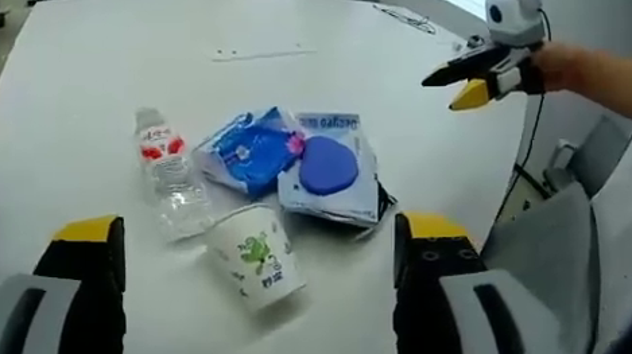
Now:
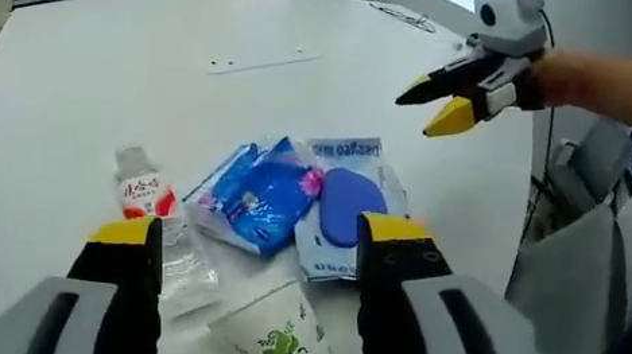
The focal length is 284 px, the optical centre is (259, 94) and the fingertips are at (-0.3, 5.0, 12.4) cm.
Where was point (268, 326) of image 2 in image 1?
[246, 234]
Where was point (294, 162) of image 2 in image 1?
[281, 128]
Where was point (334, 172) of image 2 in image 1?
[316, 139]
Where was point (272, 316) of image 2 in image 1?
[249, 228]
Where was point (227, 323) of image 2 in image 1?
[214, 231]
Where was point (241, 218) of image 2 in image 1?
[235, 165]
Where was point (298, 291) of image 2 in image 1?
[271, 213]
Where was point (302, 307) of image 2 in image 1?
[274, 225]
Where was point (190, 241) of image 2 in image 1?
[194, 182]
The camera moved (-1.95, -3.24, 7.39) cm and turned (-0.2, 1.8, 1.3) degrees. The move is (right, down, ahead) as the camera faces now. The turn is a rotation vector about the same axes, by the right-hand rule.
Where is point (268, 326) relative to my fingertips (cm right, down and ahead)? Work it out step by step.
In image 1: (246, 234)
Lens distortion: too large to triangulate
Depth ≈ 13.0 cm
Right of the camera ≈ 0.6 cm
Down from the camera ≈ 14.1 cm
Offset = (right, down, depth) - fingertips = (0.6, 14.1, 13.0) - (-0.3, 5.0, 12.4) = (0.9, 9.1, 0.6) cm
Is that point where the fingertips would close? no
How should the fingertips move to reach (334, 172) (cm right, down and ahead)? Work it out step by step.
In image 1: (316, 139)
Lens distortion: too large to triangulate
Depth ≈ 31.7 cm
Right of the camera ≈ 8.8 cm
Down from the camera ≈ 9.2 cm
Offset = (right, down, depth) - fingertips = (8.8, 9.2, 31.7) - (-0.3, 5.0, 12.4) = (9.1, 4.2, 19.3) cm
Is that point where the fingertips would close? no
